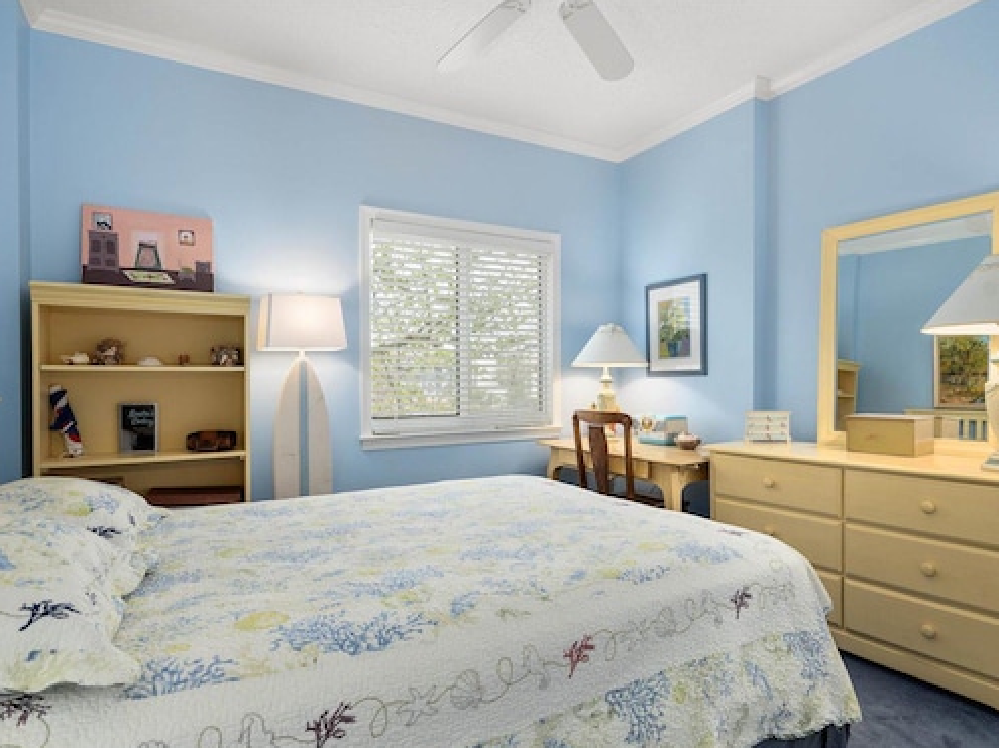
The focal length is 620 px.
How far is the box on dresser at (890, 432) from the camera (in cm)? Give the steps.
Edge pixels: (845, 434), (934, 436)
Real size: about 37.2 cm
Size in the image = sqrt((934 - 845)^2 + (436 - 434)^2) = 89 px
Distance from the camera = focal length * real size / size in the image = 620 * 37.2 / 89 = 259.1 cm
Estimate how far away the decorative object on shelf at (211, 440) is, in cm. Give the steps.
Edge pixels: (184, 440), (237, 440)
Real size: about 25.2 cm
Size in the image = 237 - 184 = 53 px
Distance from the camera = focal length * real size / size in the image = 620 * 25.2 / 53 = 294.8 cm
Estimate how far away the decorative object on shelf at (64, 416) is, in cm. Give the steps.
Edge pixels: (51, 386), (74, 456)
Real size: about 32.0 cm
Size in the image = sqrt((74 - 51)^2 + (456 - 386)^2) = 74 px
Distance from the camera = focal length * real size / size in the image = 620 * 32.0 / 74 = 268.1 cm
